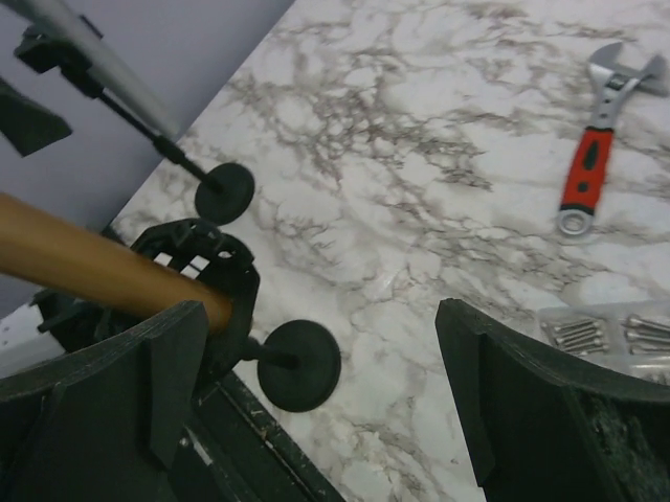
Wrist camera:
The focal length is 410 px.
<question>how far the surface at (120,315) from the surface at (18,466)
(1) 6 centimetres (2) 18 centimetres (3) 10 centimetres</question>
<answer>(2) 18 centimetres</answer>
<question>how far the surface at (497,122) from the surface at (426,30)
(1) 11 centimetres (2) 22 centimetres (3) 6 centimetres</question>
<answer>(2) 22 centimetres</answer>
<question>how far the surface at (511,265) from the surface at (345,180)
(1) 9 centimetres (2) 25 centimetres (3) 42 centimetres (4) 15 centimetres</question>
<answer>(2) 25 centimetres</answer>
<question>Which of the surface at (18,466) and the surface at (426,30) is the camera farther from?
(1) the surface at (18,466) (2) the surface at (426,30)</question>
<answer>(2) the surface at (426,30)</answer>
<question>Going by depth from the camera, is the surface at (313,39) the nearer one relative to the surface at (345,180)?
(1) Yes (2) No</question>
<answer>(2) No</answer>
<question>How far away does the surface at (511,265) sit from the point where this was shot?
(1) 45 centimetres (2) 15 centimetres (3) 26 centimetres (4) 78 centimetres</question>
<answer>(1) 45 centimetres</answer>
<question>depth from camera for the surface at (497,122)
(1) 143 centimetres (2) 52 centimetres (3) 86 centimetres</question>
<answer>(2) 52 centimetres</answer>
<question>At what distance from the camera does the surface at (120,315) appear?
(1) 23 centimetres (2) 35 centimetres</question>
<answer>(1) 23 centimetres</answer>
